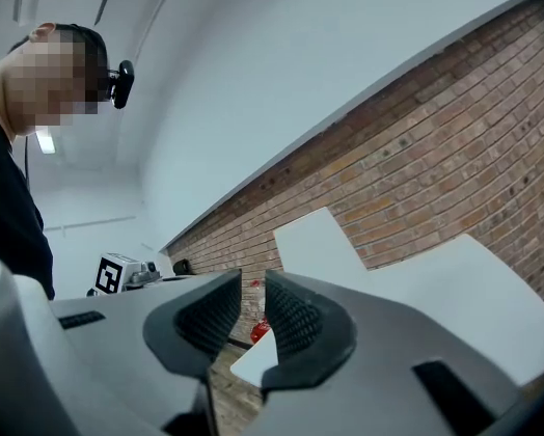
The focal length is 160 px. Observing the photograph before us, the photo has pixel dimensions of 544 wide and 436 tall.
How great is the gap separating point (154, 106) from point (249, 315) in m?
2.756

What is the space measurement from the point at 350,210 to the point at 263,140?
53.2 centimetres

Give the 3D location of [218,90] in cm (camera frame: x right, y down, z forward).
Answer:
(-34.7, -84.1, 80.2)

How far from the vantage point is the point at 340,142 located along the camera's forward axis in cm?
64.4

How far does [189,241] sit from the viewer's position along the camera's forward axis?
1690 mm

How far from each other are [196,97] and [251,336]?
6.305ft

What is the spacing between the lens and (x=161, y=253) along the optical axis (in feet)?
7.447

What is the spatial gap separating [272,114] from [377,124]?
0.477m

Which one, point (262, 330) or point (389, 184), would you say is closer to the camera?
point (389, 184)

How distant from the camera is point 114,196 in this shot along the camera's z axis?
192.7cm

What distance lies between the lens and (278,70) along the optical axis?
1.852 feet

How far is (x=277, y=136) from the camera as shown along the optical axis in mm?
661

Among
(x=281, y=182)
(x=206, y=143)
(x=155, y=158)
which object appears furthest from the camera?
(x=155, y=158)

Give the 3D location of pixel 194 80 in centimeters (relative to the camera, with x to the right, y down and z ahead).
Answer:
(-63.8, -114.3, 91.9)

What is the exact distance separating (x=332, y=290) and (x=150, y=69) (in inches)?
89.89

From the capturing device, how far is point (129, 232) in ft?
6.607

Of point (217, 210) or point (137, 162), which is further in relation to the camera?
point (137, 162)

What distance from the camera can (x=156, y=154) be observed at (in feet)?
5.209

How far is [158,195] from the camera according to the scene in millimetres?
1731

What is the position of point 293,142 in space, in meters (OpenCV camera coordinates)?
(0.097, -0.326, 0.634)

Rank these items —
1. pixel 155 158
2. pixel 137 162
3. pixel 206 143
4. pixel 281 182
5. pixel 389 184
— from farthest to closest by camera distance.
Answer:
pixel 137 162 > pixel 155 158 > pixel 206 143 > pixel 281 182 > pixel 389 184

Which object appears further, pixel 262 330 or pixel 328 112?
pixel 262 330

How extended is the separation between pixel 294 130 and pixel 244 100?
0.381 m
